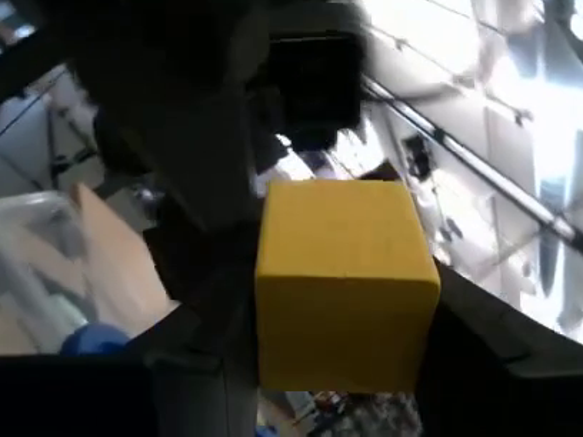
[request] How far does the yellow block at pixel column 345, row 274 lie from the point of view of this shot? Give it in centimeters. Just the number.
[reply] 8
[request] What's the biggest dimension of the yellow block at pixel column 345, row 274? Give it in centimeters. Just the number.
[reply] 4
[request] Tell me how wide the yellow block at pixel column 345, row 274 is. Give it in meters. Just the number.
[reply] 0.03
